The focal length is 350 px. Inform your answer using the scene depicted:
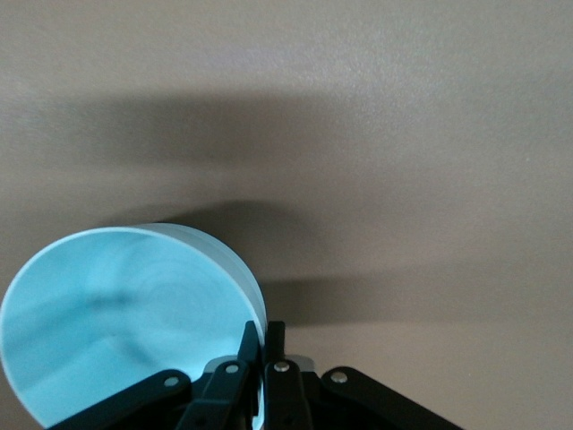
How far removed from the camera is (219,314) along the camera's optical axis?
0.633 feet

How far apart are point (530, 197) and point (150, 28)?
0.199m

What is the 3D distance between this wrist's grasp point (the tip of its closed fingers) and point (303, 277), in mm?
41

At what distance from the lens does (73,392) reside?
0.168m

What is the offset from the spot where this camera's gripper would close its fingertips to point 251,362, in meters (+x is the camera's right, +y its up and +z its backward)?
(-0.003, 0.006, 0.037)

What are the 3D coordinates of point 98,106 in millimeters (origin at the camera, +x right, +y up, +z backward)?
(-91, 53, -164)

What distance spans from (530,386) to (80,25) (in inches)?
12.10

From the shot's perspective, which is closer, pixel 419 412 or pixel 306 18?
pixel 419 412

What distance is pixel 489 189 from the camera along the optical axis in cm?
17.2

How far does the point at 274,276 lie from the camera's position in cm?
18.8

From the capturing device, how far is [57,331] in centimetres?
16.9

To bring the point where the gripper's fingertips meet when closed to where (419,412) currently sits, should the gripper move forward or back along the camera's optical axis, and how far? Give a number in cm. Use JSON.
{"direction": "back", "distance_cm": 7.0}

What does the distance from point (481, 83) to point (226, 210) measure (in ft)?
0.445

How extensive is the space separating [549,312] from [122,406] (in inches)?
8.41

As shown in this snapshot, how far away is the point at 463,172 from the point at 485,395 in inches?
5.48

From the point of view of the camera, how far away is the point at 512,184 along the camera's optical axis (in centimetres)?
17.2

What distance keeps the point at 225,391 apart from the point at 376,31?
15.6cm

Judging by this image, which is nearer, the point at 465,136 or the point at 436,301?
the point at 465,136

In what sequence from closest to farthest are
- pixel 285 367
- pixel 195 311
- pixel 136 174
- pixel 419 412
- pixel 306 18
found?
pixel 419 412, pixel 285 367, pixel 306 18, pixel 136 174, pixel 195 311

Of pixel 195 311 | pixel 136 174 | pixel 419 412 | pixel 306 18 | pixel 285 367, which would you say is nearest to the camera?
pixel 419 412

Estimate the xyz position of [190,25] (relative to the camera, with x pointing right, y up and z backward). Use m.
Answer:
(-0.044, 0.085, -0.154)

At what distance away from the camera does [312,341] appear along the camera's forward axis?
199 mm

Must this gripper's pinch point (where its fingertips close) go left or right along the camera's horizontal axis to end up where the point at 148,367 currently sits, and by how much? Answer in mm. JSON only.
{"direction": "left", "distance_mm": 70}

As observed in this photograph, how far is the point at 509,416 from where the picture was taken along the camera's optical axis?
0.211 m

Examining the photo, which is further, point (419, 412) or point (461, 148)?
point (461, 148)

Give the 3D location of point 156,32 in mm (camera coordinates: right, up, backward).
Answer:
(-60, 83, -155)

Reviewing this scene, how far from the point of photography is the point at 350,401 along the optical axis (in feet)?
0.325
